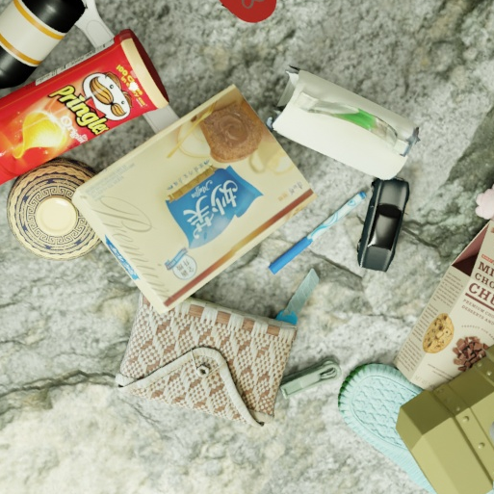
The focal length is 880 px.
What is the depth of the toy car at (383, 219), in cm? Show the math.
Edge pixels: (394, 178), (373, 270)
Real span ≈ 10.9 cm
Span in pixels = sqrt((394 - 373)^2 + (270 - 178)^2) = 94 px
Distance = focal length * real span / span in pixels = 880 * 10.9 / 94 = 102.0 cm
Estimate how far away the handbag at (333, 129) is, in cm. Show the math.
Edge pixels: (280, 97), (408, 155)
Real span ≈ 14.6 cm
Span in pixels = sqrt((408 - 280)^2 + (155 - 97)^2) = 141 px
Distance = focal length * real span / span in pixels = 880 * 14.6 / 141 = 91.1 cm
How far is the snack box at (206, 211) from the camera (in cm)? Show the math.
Edge pixels: (117, 250), (273, 134)
Real span ≈ 20.4 cm
Span in pixels = sqrt((273 - 117)^2 + (250 - 134)^2) = 194 px
Distance = focal length * real span / span in pixels = 880 * 20.4 / 194 = 92.5 cm
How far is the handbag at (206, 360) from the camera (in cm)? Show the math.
Edge pixels: (129, 337), (282, 378)
Real span ≈ 17.9 cm
Span in pixels = sqrt((282 - 129)^2 + (378 - 337)^2) = 158 px
Distance = focal length * real span / span in pixels = 880 * 17.9 / 158 = 99.7 cm
